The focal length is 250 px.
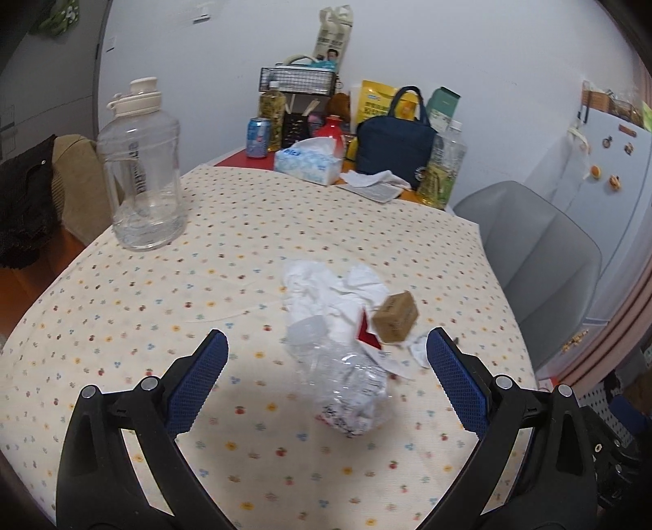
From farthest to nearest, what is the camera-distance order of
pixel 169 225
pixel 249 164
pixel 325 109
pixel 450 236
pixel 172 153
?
pixel 325 109
pixel 249 164
pixel 450 236
pixel 169 225
pixel 172 153

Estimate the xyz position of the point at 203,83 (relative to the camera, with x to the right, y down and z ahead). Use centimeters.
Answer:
(-52.3, -76.0, 77.9)

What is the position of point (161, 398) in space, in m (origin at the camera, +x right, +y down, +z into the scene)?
(-0.052, 0.044, 0.058)

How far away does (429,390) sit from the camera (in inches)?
8.02

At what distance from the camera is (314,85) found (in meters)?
0.689

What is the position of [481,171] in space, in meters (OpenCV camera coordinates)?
(0.677, -0.385, 0.884)

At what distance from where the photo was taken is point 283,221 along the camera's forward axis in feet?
1.275

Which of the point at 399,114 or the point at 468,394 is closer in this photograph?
the point at 468,394

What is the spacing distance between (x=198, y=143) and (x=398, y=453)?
1229 millimetres

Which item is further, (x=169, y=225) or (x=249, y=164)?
(x=249, y=164)

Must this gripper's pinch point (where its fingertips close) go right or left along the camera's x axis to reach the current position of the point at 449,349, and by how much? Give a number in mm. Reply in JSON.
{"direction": "right", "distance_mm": 50}

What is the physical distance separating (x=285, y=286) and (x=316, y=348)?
9.6 centimetres

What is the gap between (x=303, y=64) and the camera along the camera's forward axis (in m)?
0.682

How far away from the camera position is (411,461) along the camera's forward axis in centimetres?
14.6

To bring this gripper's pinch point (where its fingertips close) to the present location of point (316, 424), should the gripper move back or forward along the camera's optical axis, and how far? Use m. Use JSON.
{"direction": "forward", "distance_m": 0.037}

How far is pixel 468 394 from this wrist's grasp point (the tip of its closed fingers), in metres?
0.082

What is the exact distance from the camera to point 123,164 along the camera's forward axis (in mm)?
204

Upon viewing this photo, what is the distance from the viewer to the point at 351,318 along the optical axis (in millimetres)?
244

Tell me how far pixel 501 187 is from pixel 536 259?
0.735 feet

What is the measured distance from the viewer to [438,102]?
0.708 metres

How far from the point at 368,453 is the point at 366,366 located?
0.246 ft

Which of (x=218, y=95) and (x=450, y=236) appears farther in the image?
(x=218, y=95)

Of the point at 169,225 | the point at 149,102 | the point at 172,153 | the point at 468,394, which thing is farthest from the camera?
the point at 169,225

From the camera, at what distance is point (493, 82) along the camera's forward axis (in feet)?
2.105

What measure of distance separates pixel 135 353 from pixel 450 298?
384 mm

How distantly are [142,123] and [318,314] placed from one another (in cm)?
29.2

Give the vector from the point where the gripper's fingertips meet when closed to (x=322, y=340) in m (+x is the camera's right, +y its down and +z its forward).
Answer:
(-0.002, 0.034, 0.079)
